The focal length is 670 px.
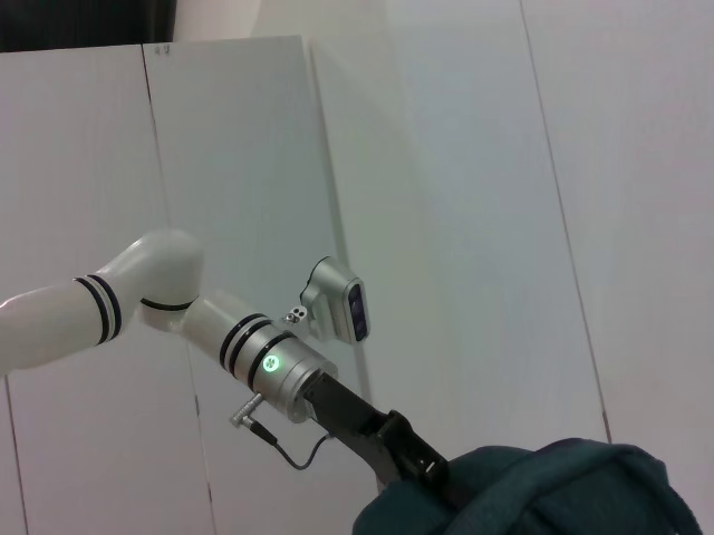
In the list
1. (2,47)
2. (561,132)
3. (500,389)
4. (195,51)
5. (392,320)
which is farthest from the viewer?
(2,47)

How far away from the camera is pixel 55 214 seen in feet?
4.830

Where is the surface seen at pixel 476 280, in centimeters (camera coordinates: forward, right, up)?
(99.1, 16.5, -1.4)

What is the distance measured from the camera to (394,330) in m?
1.330

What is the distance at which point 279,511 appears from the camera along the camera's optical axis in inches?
58.15

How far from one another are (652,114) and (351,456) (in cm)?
108.1

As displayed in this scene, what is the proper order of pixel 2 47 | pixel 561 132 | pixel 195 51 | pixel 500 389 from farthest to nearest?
pixel 2 47, pixel 195 51, pixel 500 389, pixel 561 132

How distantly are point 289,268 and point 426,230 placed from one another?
504mm

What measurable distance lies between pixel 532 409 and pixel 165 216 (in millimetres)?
953

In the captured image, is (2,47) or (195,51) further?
(2,47)

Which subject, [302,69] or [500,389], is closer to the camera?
[500,389]

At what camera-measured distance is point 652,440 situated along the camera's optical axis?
27.96 inches

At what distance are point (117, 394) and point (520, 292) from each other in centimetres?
95.4

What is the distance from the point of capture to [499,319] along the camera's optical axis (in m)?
0.950

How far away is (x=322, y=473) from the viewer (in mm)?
1500

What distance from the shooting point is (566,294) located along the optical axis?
0.801 metres

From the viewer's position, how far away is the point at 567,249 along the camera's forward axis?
0.787 meters

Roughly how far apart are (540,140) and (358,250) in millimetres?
706

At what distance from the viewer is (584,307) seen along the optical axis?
77.6cm

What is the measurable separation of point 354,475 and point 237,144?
79.7 cm

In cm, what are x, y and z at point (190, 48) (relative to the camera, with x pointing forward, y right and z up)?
(157.0, -40.2, 51.4)

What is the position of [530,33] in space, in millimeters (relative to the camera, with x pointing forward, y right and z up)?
(793, 193, 277)

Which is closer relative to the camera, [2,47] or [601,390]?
[601,390]
